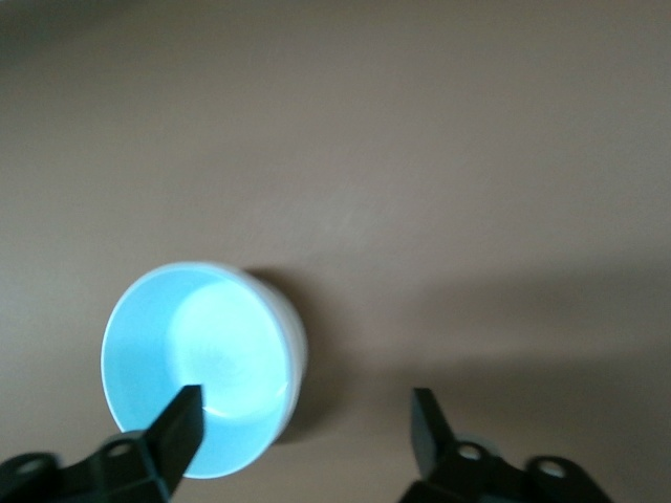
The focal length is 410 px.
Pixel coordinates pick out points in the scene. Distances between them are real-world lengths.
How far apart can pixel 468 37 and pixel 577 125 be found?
0.082 m

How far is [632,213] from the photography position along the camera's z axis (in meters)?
0.218

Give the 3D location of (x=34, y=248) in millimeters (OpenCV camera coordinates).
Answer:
(-253, -4, 334)

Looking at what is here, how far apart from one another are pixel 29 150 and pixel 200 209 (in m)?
0.174

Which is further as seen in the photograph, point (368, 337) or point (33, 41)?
point (33, 41)

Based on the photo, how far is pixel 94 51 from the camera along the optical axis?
319 mm

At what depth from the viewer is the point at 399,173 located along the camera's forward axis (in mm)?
253

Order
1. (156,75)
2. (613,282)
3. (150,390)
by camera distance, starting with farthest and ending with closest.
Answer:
(156,75), (150,390), (613,282)

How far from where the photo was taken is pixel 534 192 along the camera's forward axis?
23.2 cm

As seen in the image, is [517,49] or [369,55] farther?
[369,55]

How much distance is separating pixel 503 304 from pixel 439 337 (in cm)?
4.2

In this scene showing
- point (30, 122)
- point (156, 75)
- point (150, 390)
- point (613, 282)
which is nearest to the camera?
point (613, 282)

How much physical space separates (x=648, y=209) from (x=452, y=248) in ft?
0.343

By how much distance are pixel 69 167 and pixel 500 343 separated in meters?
0.346

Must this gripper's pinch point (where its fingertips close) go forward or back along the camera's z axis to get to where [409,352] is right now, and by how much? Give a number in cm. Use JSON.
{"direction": "forward", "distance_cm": 8.7}

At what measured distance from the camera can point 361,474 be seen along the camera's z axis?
10.15 inches

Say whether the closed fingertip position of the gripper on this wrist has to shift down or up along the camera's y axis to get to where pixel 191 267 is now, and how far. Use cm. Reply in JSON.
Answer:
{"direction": "up", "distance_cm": 5.1}

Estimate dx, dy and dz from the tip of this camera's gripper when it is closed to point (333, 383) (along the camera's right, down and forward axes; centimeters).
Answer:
(0.8, 2.5, 10.0)

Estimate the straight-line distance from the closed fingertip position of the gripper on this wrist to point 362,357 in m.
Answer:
0.099

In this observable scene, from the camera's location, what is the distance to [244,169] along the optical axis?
28.2 cm

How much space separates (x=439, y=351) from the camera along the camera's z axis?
0.245m

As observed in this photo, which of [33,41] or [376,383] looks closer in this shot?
[376,383]

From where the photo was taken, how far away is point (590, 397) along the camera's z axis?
223 mm

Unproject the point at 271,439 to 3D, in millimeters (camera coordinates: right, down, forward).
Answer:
(-35, 99, 213)

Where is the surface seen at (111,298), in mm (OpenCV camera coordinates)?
(-175, 35, 312)

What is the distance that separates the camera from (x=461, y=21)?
9.58 inches

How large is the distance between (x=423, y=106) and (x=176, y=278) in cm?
18.2
